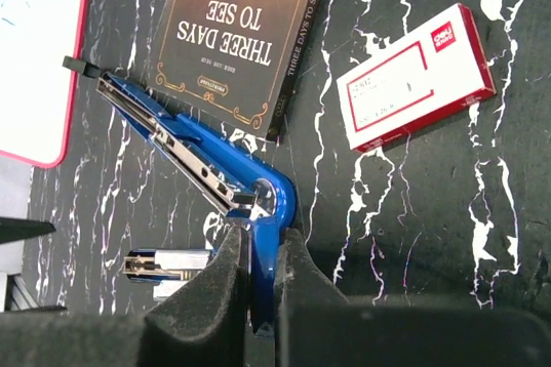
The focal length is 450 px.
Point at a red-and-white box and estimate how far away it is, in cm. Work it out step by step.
Location: (425, 78)
Edge pixels: (342, 111), (481, 46)
Size in pixels = √((481 - 342)² + (111 - 46)²) = 153 px
Physical size ≈ 6.9 cm
Distance from the camera = focal length × physical size / size in pixels = 450 × 6.9 / 153 = 20.3 cm
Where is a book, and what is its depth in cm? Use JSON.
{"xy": [234, 27], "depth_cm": 29.9}
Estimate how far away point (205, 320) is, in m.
0.073
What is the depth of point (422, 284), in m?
0.194
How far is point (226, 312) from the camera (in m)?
0.078
